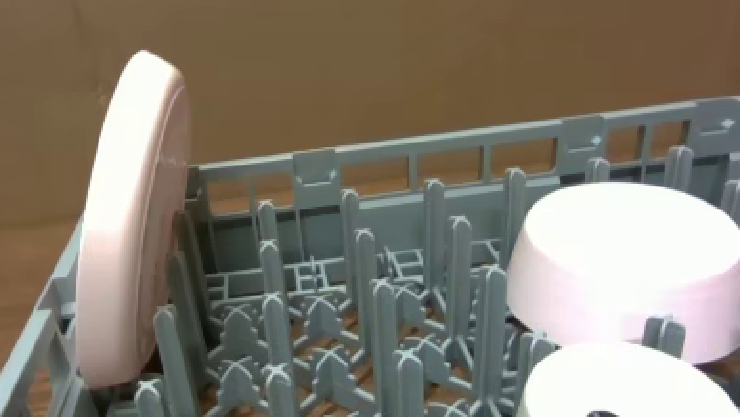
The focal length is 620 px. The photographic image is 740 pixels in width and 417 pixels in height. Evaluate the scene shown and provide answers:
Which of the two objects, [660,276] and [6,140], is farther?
[6,140]

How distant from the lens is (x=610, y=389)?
0.197 metres

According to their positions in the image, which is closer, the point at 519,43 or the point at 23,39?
the point at 23,39

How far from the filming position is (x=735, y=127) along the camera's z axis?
1.564 feet

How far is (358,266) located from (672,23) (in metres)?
0.422

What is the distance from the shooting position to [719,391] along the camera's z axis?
0.197 m

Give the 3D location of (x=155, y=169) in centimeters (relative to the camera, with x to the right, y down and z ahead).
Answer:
(-9.4, -1.7, 26.2)

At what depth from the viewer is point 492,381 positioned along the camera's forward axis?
0.329m

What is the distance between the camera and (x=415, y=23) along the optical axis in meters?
0.578

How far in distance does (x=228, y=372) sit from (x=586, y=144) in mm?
295

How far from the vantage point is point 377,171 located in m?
0.494

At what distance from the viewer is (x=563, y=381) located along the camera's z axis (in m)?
0.199

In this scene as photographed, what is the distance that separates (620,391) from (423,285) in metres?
0.240

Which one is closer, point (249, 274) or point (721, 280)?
point (721, 280)

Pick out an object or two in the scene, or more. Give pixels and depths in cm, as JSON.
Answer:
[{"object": "plate", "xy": [134, 211], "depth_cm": 24.9}]

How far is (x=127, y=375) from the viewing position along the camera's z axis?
0.277 metres

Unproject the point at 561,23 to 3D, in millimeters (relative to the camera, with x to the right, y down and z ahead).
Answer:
(171, -169, 602)

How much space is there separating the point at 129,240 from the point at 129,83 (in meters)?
0.075
